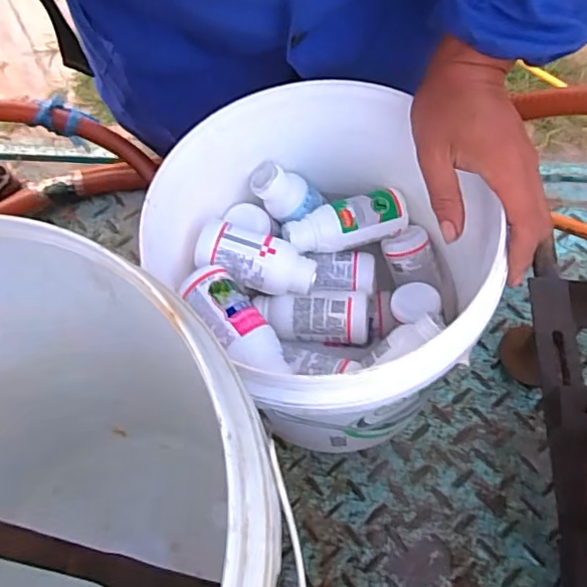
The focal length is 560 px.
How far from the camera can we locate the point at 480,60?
407 millimetres

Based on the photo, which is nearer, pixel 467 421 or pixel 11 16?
pixel 467 421

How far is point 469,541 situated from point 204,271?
372 mm

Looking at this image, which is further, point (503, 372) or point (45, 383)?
point (503, 372)

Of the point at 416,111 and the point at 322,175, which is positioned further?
the point at 322,175

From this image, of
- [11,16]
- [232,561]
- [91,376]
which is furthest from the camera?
[11,16]

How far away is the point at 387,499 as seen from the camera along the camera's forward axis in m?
0.57

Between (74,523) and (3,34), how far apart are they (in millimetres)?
2204

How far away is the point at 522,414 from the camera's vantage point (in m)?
0.61

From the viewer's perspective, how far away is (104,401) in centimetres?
48.9

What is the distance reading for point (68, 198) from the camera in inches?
30.73

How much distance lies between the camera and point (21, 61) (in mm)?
2044

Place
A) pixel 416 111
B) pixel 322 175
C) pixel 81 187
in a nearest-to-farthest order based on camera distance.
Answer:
pixel 416 111 → pixel 322 175 → pixel 81 187

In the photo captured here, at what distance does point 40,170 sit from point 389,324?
0.59 metres

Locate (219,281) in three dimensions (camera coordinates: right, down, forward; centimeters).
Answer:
(-6.0, -0.9, 45.3)

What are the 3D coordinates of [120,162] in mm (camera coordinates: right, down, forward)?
(-238, -180, 769)

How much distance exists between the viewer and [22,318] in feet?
1.22

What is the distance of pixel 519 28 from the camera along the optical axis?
38.5cm

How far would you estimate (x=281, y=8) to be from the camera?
14.75 inches

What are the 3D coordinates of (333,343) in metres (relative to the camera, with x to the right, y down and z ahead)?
(0.037, 0.046, 0.516)

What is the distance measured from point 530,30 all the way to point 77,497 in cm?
59.2

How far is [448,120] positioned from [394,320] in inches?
8.14

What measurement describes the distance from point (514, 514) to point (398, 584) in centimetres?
13.6
